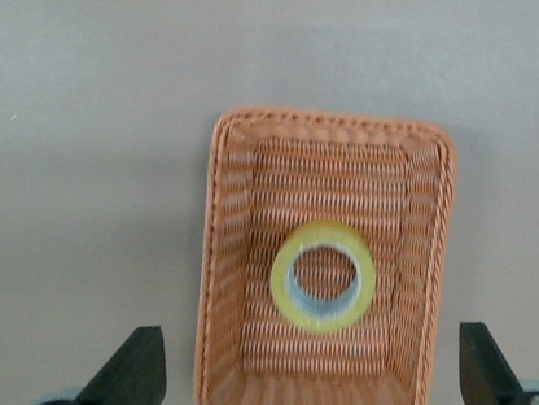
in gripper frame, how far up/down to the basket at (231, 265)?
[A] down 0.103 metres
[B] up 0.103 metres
A

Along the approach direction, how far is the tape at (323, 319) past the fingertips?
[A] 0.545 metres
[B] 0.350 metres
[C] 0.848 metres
B

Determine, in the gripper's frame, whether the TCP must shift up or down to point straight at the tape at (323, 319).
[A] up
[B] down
B

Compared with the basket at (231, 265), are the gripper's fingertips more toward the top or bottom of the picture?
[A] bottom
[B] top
A

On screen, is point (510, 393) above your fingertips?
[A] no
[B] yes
A

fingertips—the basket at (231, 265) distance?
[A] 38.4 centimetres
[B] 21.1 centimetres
A

